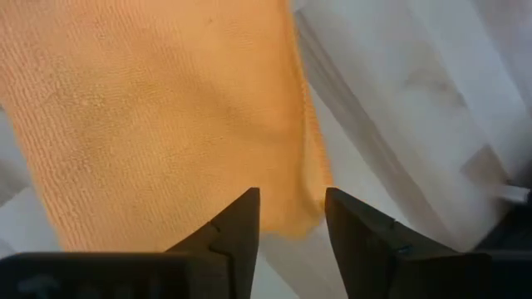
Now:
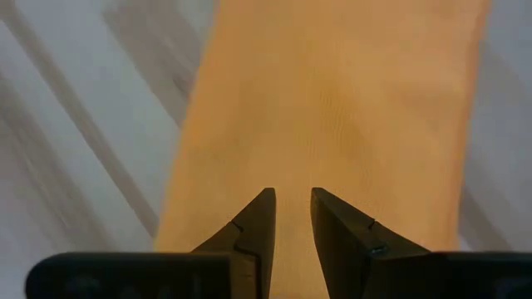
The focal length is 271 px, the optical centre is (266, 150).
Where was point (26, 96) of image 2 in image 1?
out of view
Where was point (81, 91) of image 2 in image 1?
out of view
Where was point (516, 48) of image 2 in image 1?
out of view
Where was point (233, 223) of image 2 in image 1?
on the gripper
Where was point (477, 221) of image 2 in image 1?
[352, 108]
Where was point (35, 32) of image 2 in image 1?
out of view
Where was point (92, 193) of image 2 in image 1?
out of view
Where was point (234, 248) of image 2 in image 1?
on the gripper
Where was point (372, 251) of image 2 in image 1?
on the gripper
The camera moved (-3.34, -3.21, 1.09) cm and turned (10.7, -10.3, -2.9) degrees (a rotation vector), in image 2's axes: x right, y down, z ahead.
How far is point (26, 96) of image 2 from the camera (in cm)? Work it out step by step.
Same point in image 1: out of view, so can't triangulate
Depth by eye ≈ 14.5 cm
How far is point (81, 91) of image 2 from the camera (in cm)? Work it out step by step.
Same point in image 1: out of view, so can't triangulate
Depth by eye ≈ 14.7 cm
